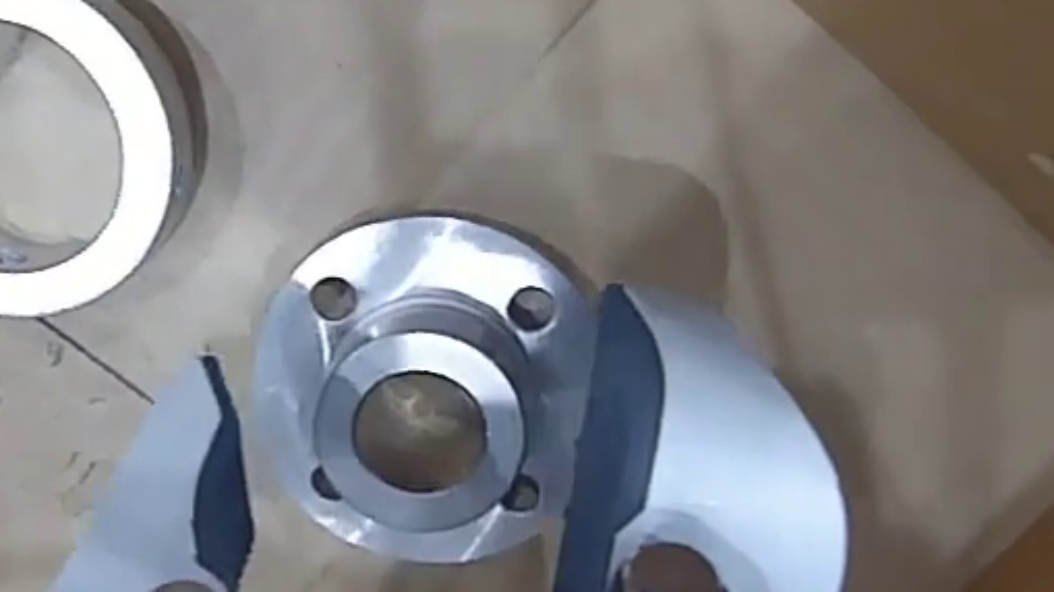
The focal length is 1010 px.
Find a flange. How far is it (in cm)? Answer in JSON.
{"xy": [423, 361], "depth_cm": 14.7}
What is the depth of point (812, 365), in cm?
16.2
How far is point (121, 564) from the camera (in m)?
0.09
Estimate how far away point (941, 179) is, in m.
0.15
